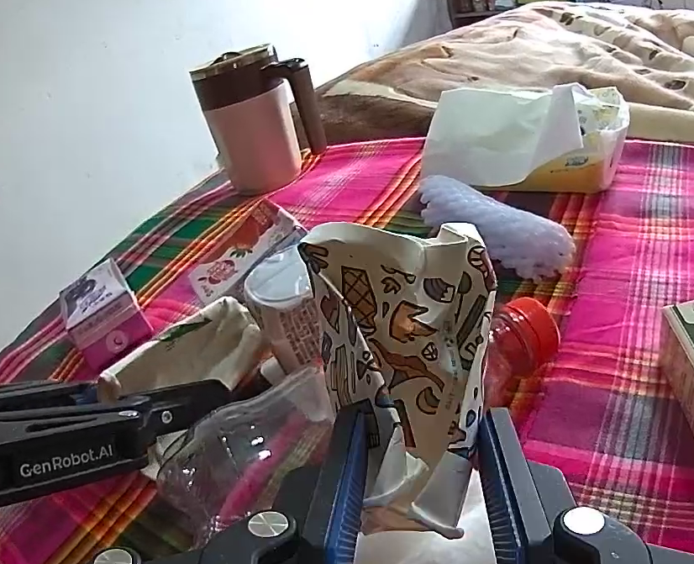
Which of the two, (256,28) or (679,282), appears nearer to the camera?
(679,282)

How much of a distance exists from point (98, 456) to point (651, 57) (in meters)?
1.005

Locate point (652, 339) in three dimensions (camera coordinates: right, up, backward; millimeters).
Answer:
(138, -26, -206)

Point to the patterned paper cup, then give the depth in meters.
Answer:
[403,329], 0.114 meters

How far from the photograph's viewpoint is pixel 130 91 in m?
1.229

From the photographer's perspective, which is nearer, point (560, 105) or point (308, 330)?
point (308, 330)

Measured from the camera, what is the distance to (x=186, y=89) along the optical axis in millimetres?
1361

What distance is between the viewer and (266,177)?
487 millimetres

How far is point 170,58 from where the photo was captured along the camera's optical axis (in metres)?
1.296

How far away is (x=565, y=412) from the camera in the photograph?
191 millimetres

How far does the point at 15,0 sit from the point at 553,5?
150.7cm

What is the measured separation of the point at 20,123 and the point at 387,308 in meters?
1.252

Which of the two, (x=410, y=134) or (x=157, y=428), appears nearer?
(x=157, y=428)

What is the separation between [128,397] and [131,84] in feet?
4.212

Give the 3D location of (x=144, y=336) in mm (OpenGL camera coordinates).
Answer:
(-136, -35, -327)

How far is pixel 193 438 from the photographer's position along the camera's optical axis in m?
0.181

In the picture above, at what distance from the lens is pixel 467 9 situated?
2225 mm

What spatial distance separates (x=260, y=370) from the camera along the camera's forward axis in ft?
0.785
